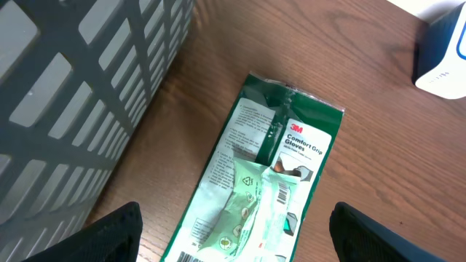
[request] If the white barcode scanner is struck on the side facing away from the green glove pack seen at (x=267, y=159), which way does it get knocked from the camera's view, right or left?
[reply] Left
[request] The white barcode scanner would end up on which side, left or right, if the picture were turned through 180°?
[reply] Left
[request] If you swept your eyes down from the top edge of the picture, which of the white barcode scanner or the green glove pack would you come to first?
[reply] The white barcode scanner
